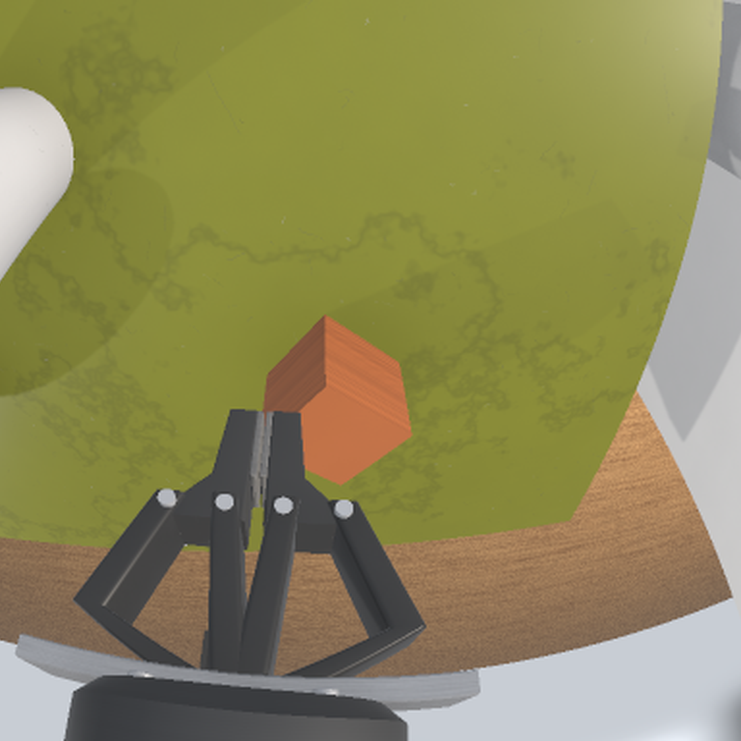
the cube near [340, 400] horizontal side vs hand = right
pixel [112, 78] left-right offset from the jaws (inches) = 2.1 to the left
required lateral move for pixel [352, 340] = right
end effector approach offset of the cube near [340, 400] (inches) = 0.8
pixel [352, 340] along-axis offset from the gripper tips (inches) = 2.2
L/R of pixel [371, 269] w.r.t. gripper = right
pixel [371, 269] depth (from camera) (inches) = 6.9
